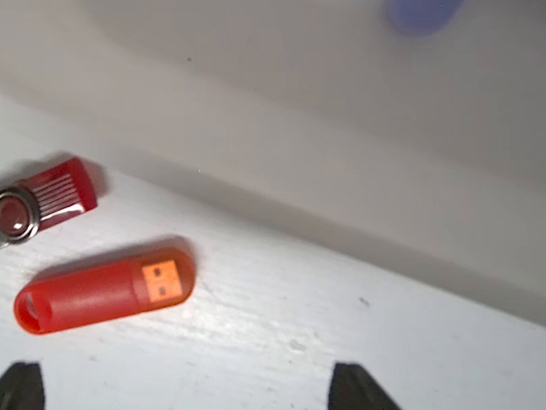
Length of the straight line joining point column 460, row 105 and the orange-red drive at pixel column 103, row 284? I'd say 12.2 centimeters.
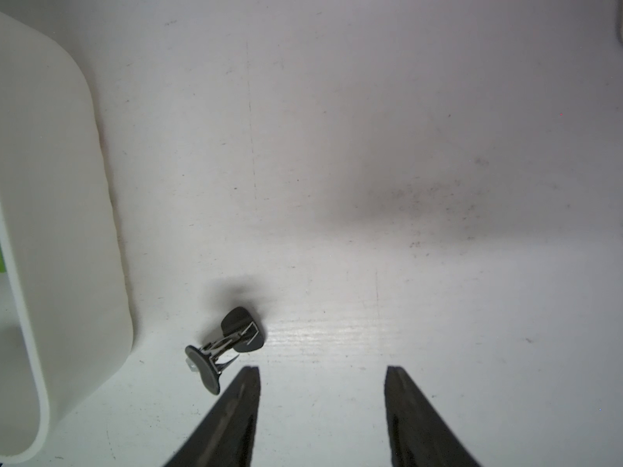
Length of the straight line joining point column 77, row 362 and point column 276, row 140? I'd say 16.5 centimeters.
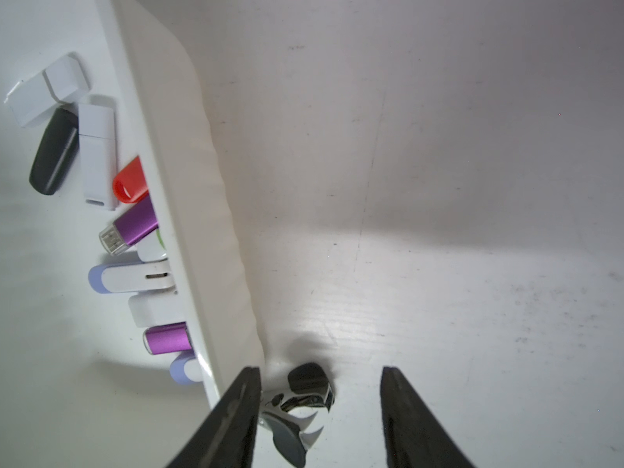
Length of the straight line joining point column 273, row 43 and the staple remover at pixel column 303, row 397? I'd say 18.4 centimeters.
